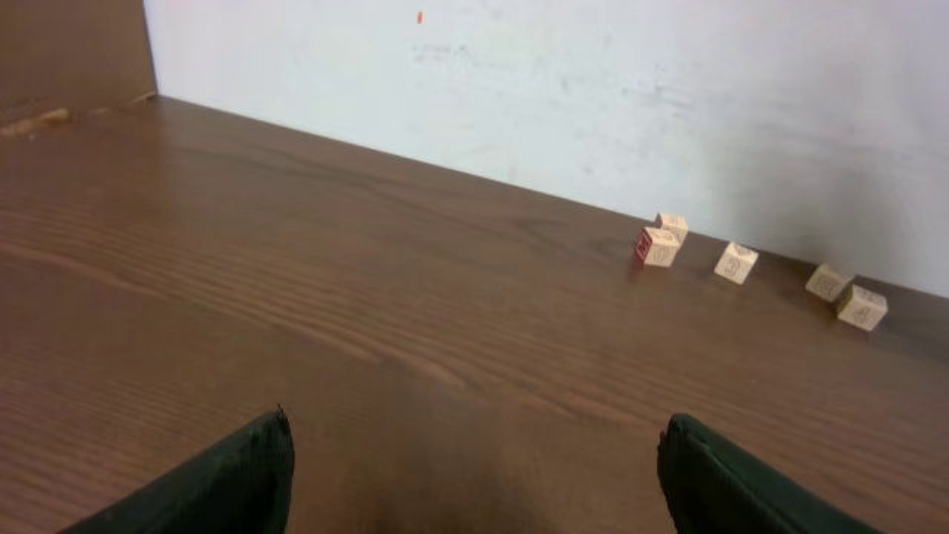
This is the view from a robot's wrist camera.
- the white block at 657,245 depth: 495 millimetres
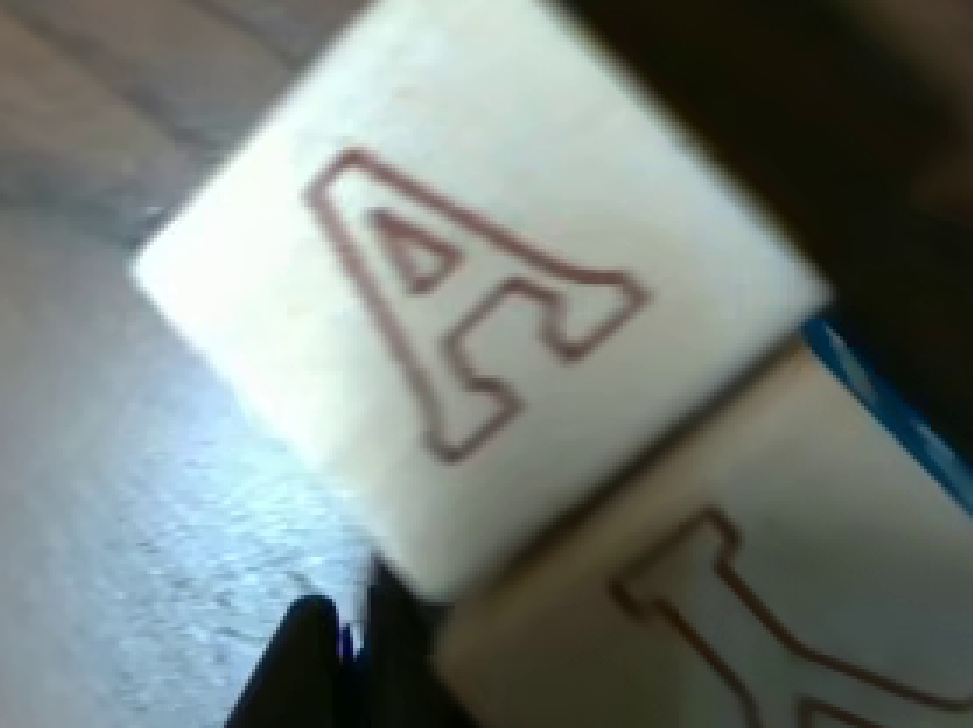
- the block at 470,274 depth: 67 millimetres
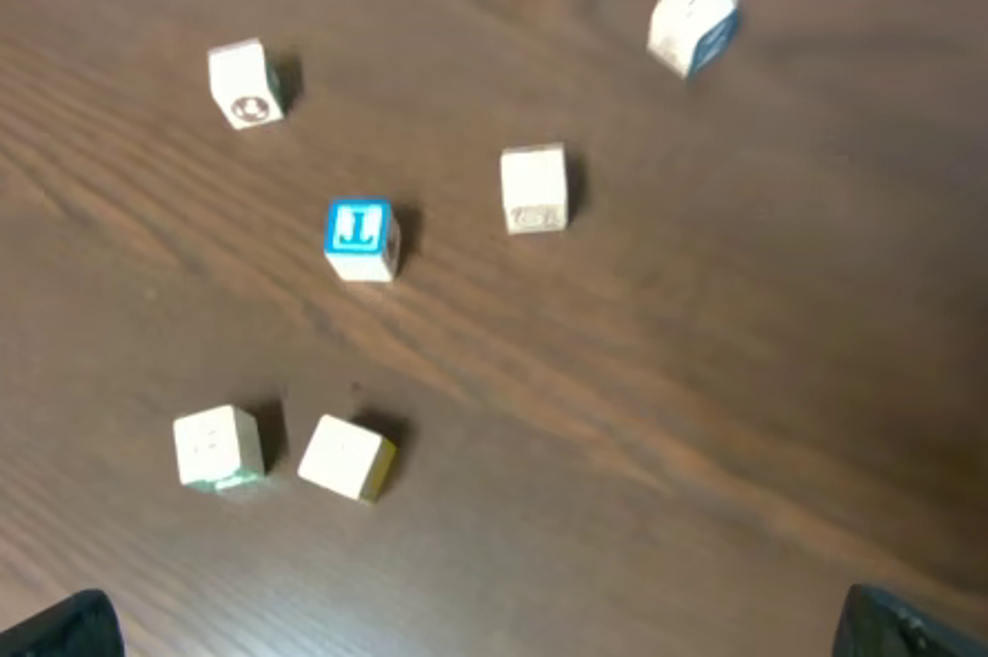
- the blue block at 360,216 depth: 351 millimetres
